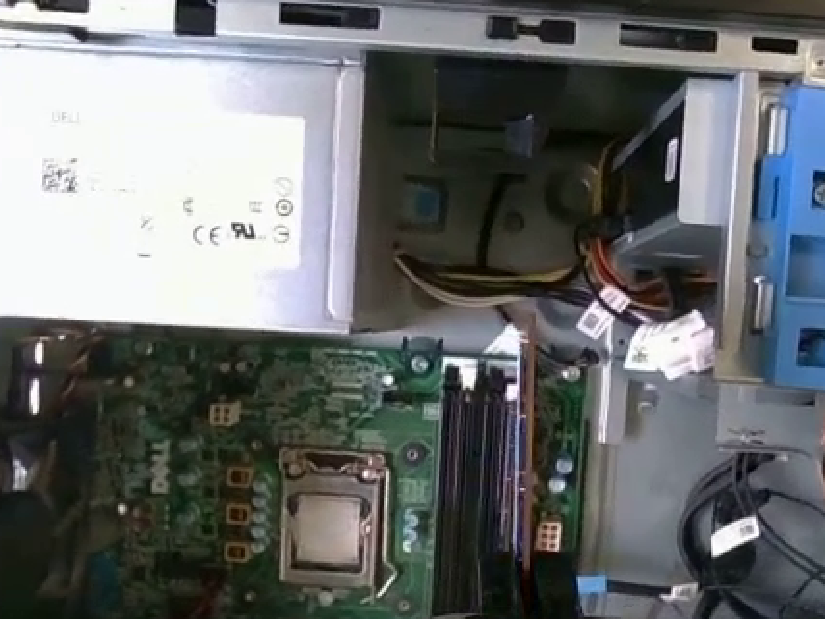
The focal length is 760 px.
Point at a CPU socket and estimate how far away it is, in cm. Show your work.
Position in the image: (334, 490)
Edges: (334, 452), (334, 587)
Size in pixels = 587 - 452 = 135 px
Real size ≈ 6.5 cm
Distance = focal length · real size / size in pixels = 760 · 6.5 / 135 = 36.6 cm
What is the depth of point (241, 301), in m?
0.220
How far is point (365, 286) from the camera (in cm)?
24.4
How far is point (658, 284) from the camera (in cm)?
35.1
